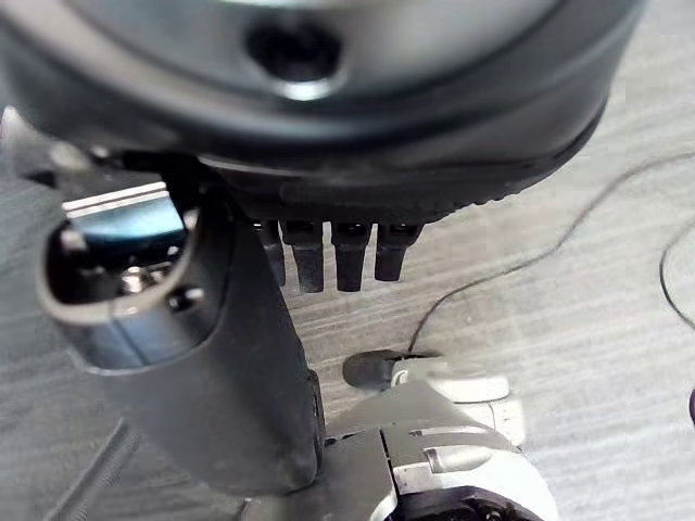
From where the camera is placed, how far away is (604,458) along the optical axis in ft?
1.764

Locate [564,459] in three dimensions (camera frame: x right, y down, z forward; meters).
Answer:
(0.358, 0.310, 0.539)

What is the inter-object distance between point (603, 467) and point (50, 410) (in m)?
1.046

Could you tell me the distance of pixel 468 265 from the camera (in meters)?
0.595

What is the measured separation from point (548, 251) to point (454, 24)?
64.5cm

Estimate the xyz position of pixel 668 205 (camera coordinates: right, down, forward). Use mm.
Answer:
(567, -116, 573)

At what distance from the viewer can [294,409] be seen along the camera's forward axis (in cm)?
9.1

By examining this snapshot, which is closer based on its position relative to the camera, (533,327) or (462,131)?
(462,131)

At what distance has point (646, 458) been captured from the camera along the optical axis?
53.5 centimetres

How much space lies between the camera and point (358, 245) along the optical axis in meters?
0.138

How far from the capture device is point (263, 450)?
87 mm

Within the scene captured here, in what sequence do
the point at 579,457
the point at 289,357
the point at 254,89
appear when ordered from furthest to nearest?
the point at 579,457 → the point at 289,357 → the point at 254,89

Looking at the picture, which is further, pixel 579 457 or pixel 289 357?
pixel 579 457

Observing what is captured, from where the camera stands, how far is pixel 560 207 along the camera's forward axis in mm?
590

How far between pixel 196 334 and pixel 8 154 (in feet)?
0.099

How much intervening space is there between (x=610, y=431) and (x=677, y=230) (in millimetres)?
366

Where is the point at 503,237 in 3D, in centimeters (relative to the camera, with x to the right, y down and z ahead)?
(28.5, -6.2, 59.6)

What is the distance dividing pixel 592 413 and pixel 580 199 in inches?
14.53

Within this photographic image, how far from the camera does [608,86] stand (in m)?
0.059

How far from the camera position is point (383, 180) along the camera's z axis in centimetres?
5.8

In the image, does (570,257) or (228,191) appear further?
(570,257)

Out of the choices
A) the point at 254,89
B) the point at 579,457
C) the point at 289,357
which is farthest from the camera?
the point at 579,457

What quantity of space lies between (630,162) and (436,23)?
0.754 meters
